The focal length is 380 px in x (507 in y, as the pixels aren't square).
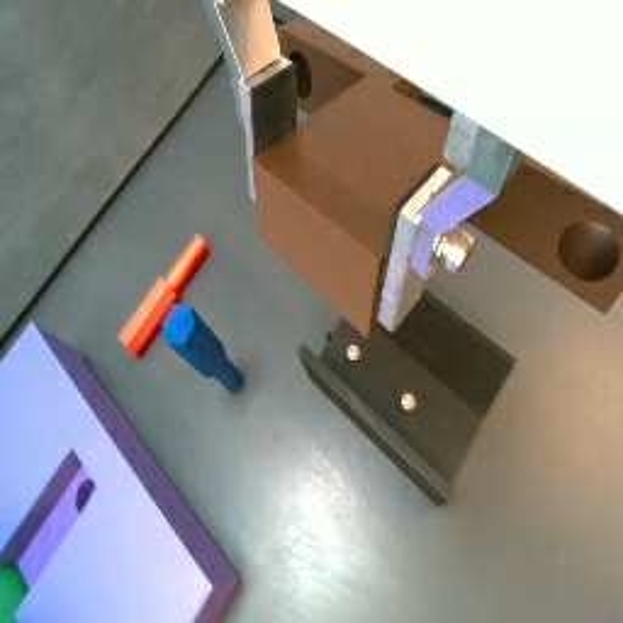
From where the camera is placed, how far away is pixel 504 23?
6.0 centimetres

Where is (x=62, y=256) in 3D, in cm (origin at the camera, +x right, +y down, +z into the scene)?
(-25.3, -4.5, 39.5)

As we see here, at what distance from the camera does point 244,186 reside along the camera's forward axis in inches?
15.31

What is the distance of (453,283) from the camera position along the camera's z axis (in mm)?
315

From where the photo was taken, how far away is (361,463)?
0.287 metres

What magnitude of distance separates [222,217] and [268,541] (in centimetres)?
23.0

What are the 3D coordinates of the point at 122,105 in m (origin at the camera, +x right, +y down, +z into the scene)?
(-0.195, -0.168, 0.406)

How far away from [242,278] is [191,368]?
0.077 metres

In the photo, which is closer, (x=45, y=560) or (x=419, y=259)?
(x=419, y=259)

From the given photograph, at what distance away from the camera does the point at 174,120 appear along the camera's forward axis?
1.441ft

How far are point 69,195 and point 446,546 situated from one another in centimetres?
42.4

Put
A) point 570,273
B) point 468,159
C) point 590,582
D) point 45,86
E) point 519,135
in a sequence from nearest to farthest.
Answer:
point 519,135 < point 468,159 < point 570,273 < point 590,582 < point 45,86

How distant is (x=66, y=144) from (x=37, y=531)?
0.277m

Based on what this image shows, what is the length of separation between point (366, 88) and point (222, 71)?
1.069 feet

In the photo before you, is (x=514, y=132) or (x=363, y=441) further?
(x=363, y=441)

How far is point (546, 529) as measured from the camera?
251mm

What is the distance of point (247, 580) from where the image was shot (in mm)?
277

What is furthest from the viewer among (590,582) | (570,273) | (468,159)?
(590,582)

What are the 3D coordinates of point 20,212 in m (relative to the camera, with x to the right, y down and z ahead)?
(-0.282, -0.076, 0.376)

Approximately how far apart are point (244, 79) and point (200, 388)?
0.760 feet

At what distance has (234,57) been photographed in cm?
13.6

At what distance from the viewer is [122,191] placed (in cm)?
42.1

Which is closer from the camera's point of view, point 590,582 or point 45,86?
point 590,582
